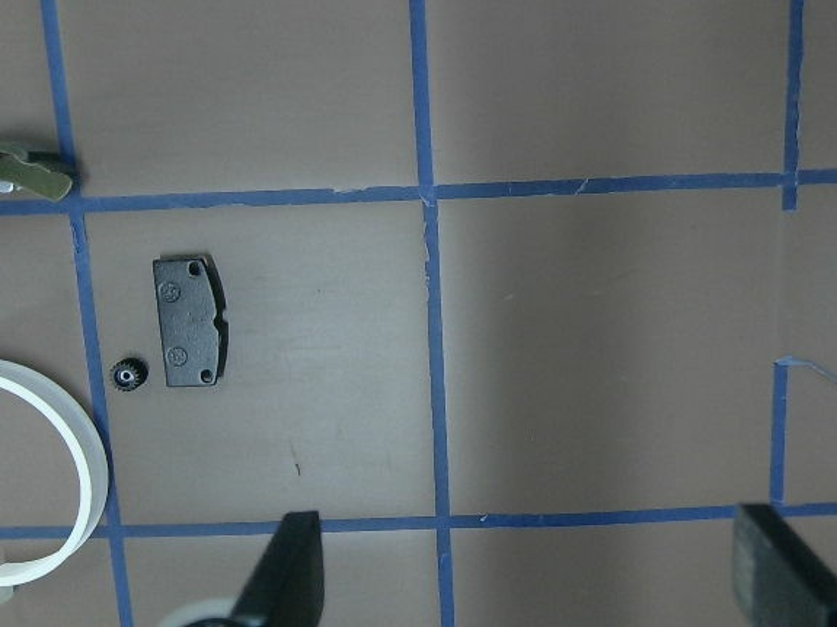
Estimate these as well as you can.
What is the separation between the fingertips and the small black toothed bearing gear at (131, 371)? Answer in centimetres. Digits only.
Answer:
39.1
